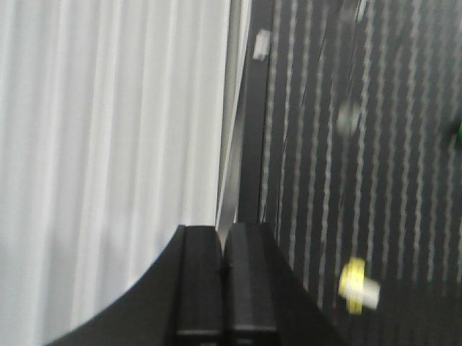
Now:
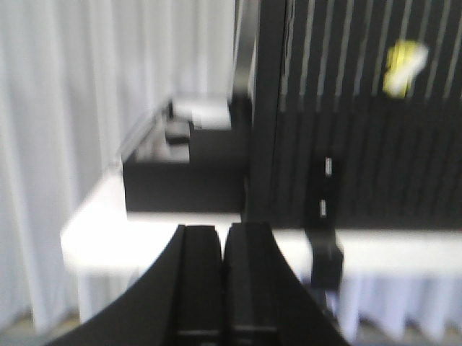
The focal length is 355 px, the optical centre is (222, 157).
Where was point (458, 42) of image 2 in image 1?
[401, 262]
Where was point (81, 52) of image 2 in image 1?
[71, 212]
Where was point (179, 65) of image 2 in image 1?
[163, 226]
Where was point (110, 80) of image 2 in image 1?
[95, 240]
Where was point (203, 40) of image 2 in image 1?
[188, 205]
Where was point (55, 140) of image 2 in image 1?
[27, 300]
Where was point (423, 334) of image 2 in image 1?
out of view
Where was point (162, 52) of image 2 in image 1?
[148, 214]
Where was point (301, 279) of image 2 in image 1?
out of view
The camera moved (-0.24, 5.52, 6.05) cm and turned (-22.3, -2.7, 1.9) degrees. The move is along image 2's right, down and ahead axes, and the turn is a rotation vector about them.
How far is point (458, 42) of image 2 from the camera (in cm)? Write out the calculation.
In image 1: (401, 262)
Lens distortion: small
With the camera's turn undone = (401, 262) rotated by (22.3, 2.7, -1.9) degrees = (417, 115)
Shift in y = 115 − 42 = 73 px
Pixels from centre = 115 − 157 = -42 px
Depth = (focal length × move down − pixels from centre × move ahead) ÷ shift = (355 × 5.52 − (-42) × 6.05) ÷ 73 = (1959.6 − (-254.1)) ÷ 73 = 2213.7 ÷ 73 = 30.3 cm
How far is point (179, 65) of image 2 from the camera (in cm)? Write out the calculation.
In image 1: (163, 226)
Lens distortion: small
With the camera's turn undone = (163, 226) rotated by (22.3, 2.7, -1.9) degrees = (180, 88)
Shift in y = 88 − 65 = 23 px
Pixels from centre = 88 − 157 = -69 px
Depth = (focal length × move down − pixels from centre × move ahead) ÷ shift = (355 × 5.52 − (-69) × 6.05) ÷ 23 = (1959.6 − (-417.45)) ÷ 23 = 2377.05 ÷ 23 = 103.4 cm
